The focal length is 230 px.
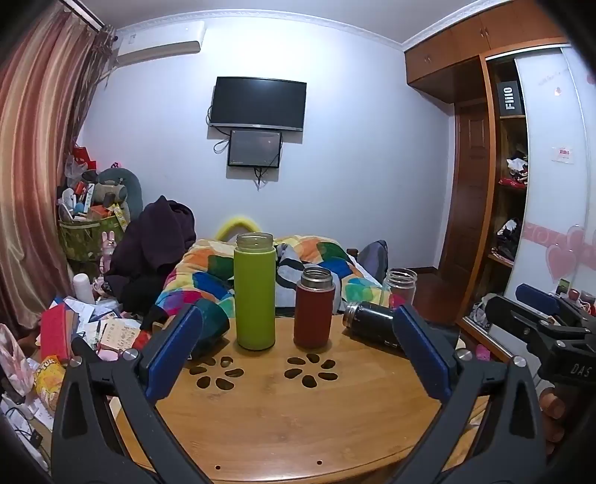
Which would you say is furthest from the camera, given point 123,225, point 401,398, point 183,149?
point 183,149

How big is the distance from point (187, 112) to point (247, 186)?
82.7 centimetres

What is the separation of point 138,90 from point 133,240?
5.079ft

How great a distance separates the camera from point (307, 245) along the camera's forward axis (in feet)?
3.632

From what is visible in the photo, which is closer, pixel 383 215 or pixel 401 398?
pixel 401 398

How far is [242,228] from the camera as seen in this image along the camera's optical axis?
5.959 ft

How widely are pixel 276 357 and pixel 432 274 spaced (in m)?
2.689

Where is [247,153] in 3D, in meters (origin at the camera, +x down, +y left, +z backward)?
(-0.661, 0.384, -1.623)

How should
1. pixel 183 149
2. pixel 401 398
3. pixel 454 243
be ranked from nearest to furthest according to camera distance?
pixel 401 398, pixel 183 149, pixel 454 243

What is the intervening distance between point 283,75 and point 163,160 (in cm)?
121.0

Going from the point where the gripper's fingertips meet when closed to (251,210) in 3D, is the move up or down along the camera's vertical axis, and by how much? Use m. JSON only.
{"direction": "up", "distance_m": 0.278}

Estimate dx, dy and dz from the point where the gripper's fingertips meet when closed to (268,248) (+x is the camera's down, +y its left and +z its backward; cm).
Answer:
(-2.3, 4.1, -18.3)

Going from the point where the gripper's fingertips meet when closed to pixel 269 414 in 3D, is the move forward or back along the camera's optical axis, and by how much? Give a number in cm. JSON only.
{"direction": "forward", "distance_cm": 7.7}

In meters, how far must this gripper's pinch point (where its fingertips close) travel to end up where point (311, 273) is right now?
0.213

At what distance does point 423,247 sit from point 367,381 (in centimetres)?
241.0

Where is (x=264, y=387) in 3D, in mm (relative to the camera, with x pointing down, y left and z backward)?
(191, 44, -252)

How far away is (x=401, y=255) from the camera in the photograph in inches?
88.33

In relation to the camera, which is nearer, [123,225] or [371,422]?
[371,422]

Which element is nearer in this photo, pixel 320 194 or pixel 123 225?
pixel 123 225

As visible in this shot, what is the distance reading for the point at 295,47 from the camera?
58.33 inches

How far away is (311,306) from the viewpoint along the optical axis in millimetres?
331

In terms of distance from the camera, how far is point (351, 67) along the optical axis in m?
1.622

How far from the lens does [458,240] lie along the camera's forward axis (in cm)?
202.5

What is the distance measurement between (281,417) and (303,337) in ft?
0.498

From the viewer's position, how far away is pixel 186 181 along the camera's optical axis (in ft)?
5.356

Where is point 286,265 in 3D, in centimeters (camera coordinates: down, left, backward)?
(7.7, 3.6, -71.4)

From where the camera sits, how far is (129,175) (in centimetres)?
141.0
